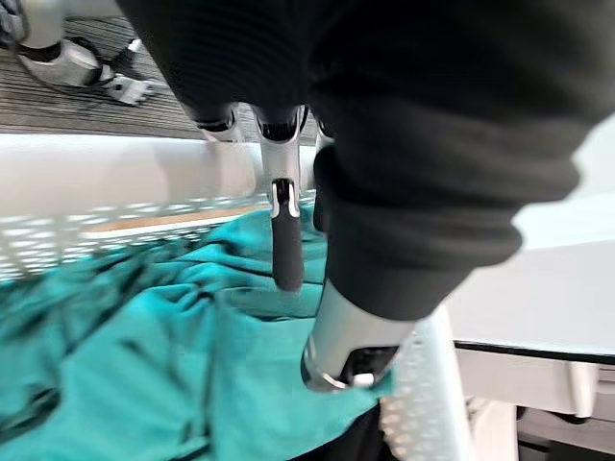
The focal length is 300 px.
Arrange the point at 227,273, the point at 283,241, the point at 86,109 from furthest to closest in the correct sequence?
the point at 86,109
the point at 227,273
the point at 283,241

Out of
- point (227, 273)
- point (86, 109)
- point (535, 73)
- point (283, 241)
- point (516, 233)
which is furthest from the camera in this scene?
point (86, 109)

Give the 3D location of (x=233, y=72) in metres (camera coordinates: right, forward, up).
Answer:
(-0.018, 0.067, 0.039)

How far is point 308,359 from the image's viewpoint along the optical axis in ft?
0.295

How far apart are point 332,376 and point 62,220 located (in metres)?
0.093

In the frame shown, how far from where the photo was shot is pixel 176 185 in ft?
0.336

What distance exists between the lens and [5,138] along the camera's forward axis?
0.265 feet

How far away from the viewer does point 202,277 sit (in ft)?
0.558

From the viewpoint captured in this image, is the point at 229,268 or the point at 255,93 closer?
the point at 255,93

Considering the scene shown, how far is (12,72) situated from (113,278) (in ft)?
2.042

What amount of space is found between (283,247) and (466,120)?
91 mm

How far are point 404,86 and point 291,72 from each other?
3.0 cm

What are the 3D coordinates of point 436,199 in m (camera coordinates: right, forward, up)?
(0.021, 0.051, 0.008)

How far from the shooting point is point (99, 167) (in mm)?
85

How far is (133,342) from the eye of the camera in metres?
0.137

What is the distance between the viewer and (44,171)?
0.080 meters

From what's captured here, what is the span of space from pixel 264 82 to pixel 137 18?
0.026 meters

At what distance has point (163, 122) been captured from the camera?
2.182 ft

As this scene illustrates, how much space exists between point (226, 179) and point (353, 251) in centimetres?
7.4

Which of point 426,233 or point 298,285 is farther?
point 298,285

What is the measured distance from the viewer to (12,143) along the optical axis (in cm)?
8.0

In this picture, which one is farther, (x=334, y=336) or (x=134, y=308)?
(x=134, y=308)

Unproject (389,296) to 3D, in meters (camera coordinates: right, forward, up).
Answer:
(0.016, 0.064, -0.010)
